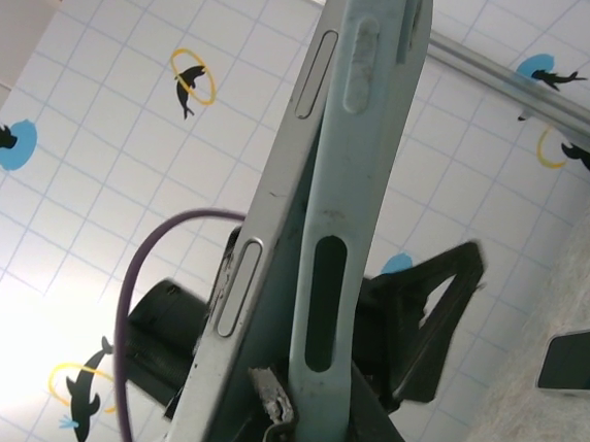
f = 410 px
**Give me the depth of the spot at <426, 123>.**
0.686 meters

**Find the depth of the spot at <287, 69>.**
0.707 meters

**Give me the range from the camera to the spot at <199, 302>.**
0.272 meters

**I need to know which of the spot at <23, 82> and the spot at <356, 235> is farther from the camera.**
The spot at <23, 82>

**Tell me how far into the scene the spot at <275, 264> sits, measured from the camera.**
0.086 meters

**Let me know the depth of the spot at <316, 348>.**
0.071 meters

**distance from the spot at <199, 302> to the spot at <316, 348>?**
0.214 meters

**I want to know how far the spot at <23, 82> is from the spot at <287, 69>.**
0.469 meters

